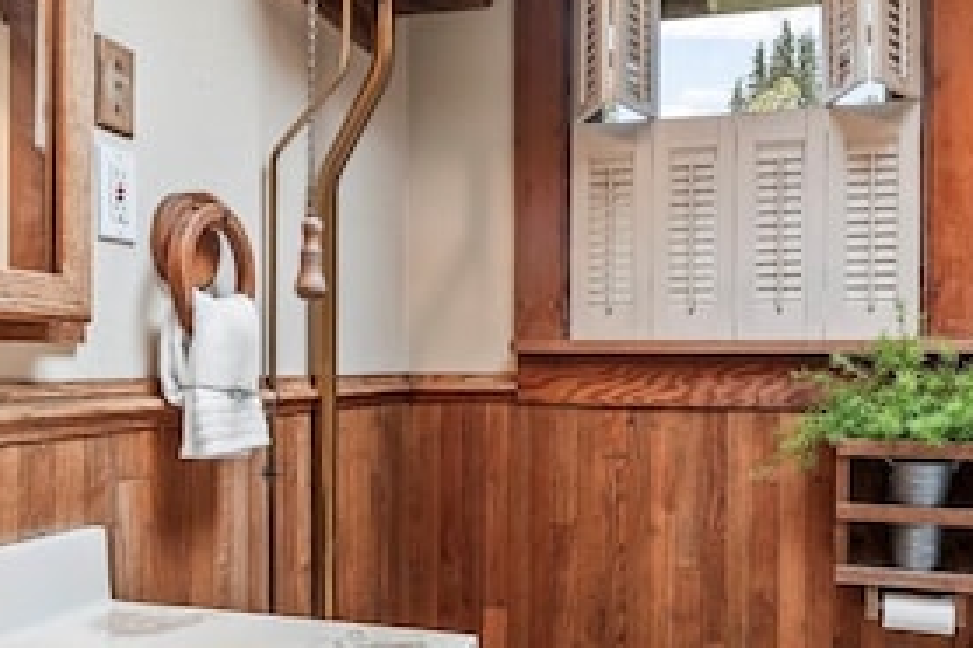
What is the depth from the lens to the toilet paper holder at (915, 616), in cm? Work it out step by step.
Opposite edges: (866, 609), (963, 617)
Real size across the view ≈ 17.9 cm
Size in the image = √((963 − 866)² + (617 − 609)²) = 97 px
Focal length ≈ 930 px
Depth = focal length × real size ÷ size in the image = 930 × 17.9 ÷ 97 = 171.6 cm
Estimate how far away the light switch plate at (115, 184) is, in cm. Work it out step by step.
Opposite edges: (117, 139), (118, 244)
Real size across the view ≈ 13.1 cm
Size in the image = √((118 − 117)² + (244 − 139)²) = 105 px
Depth = focal length × real size ÷ size in the image = 930 × 13.1 ÷ 105 = 116.0 cm
